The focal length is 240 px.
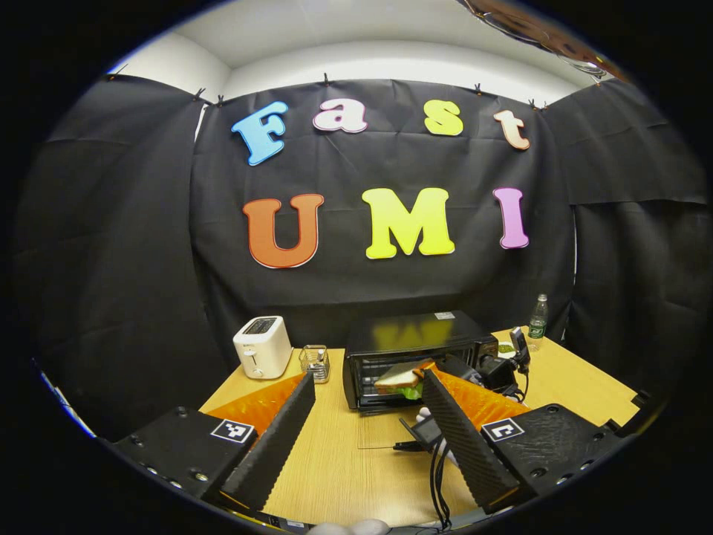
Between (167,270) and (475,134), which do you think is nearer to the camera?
(167,270)

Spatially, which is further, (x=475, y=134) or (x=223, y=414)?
(x=475, y=134)

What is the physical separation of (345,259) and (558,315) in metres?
1.083

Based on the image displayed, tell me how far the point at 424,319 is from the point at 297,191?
0.674m

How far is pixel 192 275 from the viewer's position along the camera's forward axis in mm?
764

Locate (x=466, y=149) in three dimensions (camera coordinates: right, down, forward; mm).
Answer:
(458, -579, 818)

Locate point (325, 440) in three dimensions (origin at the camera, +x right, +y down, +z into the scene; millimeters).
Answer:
(-71, 399, 358)

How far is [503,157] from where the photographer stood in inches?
31.57

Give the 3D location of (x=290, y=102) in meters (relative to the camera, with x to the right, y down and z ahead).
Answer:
(-0.321, -0.858, 0.803)

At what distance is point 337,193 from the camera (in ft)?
2.743

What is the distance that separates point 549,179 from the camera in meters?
0.779

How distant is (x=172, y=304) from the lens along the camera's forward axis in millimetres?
657

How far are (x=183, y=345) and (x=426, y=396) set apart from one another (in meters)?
0.911

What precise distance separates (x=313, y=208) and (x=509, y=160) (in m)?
0.903

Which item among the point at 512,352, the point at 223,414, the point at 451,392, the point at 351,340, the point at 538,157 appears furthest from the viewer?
the point at 538,157

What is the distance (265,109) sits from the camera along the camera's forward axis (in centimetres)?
79.8

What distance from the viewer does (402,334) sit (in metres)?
0.493

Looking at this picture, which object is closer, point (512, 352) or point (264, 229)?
point (512, 352)

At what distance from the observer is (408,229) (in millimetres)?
836

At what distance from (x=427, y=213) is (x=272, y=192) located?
0.597 metres

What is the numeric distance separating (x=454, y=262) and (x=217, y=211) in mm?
942

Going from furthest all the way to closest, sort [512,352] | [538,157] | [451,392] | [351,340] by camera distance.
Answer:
[538,157] > [512,352] > [351,340] > [451,392]

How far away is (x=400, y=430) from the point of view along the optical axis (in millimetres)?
377
